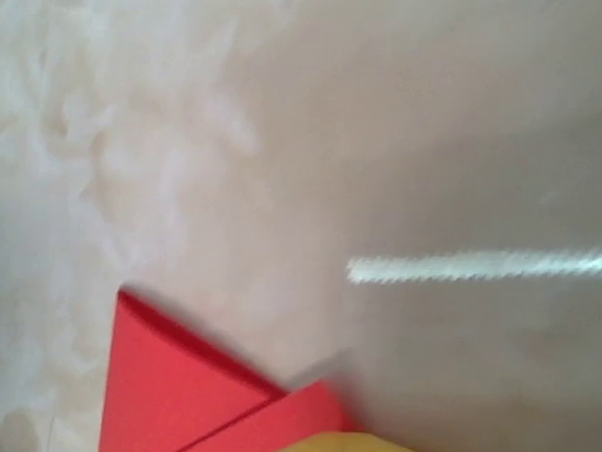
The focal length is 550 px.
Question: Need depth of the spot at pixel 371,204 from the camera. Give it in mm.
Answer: 90 millimetres

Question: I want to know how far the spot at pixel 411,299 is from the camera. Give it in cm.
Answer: 8.6 centimetres

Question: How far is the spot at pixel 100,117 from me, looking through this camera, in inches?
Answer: 5.5 inches

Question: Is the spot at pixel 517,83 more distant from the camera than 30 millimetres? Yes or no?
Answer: yes

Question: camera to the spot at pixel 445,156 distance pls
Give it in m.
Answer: 0.081 metres

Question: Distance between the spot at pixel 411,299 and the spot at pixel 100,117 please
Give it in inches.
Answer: 3.7 inches

